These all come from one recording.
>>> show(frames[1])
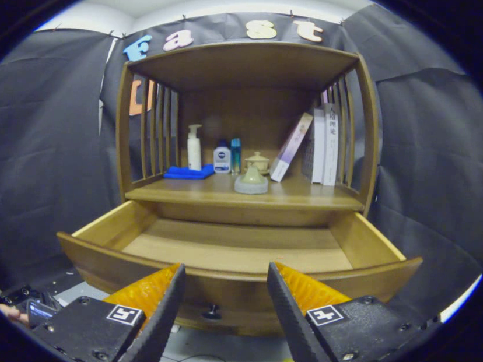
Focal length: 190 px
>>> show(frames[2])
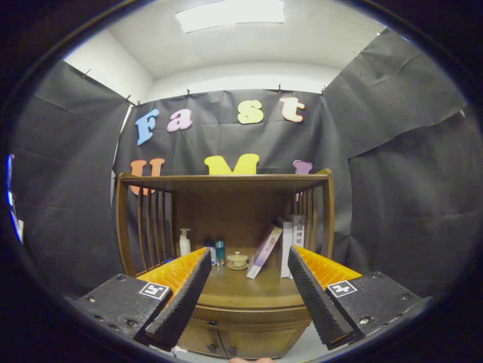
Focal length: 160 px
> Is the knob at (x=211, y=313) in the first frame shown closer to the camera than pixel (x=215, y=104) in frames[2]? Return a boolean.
True
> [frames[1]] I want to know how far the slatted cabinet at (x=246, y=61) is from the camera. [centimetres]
~37.6 cm.
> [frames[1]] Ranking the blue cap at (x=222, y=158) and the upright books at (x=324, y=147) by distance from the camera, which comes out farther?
The blue cap.
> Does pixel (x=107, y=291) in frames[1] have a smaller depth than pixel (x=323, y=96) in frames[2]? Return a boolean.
True
